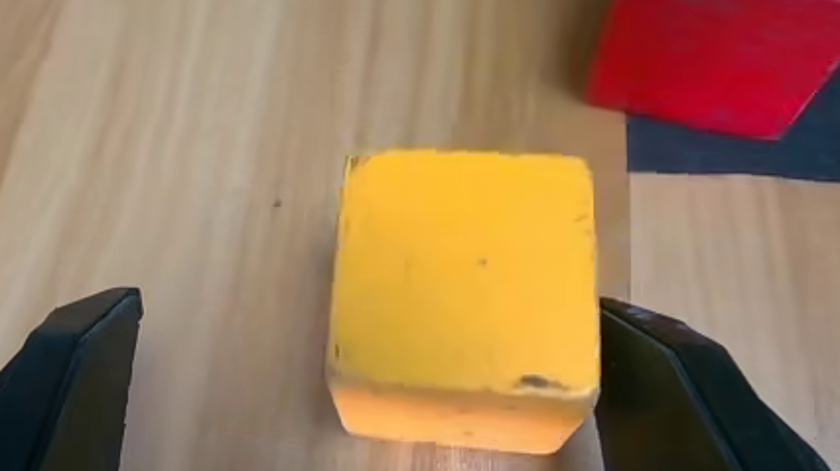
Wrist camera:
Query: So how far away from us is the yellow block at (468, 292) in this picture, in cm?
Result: About 11.6 cm from the camera.
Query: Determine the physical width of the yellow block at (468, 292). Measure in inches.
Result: About 1.5 in.
